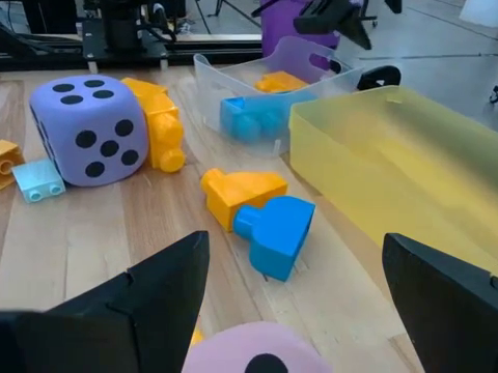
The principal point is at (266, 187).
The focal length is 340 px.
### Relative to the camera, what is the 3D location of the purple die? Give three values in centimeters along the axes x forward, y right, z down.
(27.8, -15.0, -6.8)

